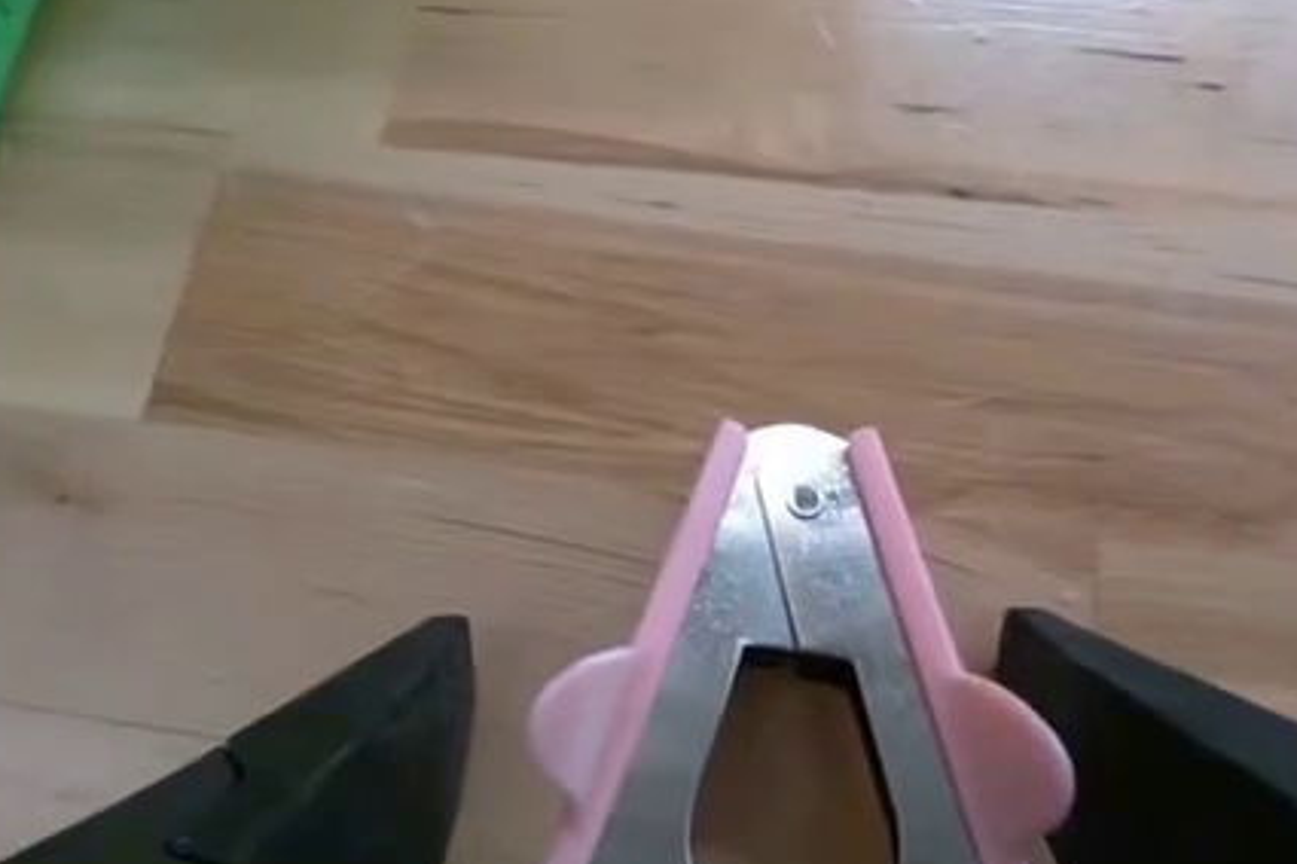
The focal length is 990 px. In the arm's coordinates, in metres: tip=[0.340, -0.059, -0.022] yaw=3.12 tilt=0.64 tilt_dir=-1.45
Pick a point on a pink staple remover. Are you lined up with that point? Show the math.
Pink staple remover: at (794, 578)
Where the gripper would land if lowered vertically: (759, 654)
Offset right in the picture ≈ 0.004 m
Offset up in the picture ≈ 0.006 m
Picture right, in the arm's axes = (cos(yaw), sin(yaw)) = (cos(3.12), sin(3.12)) = (-1.000, 0.022)
Picture up, in the arm's axes = (-sin(yaw), cos(yaw)) = (-0.022, -1.000)
Move = offset right × picture right + offset up × picture up = 0.004 × (-1.000, 0.022) + 0.006 × (-0.022, -1.000) = (-0.004, -0.006) m
Target = tip + move = (0.340, -0.059) + (-0.004, -0.006) = (0.336, -0.065) m
Distance to move = √((-0.004)² + (-0.006)²) = 0.007 m
Lined up (within 0.02 m)? 0.007 < 0.02, so yes
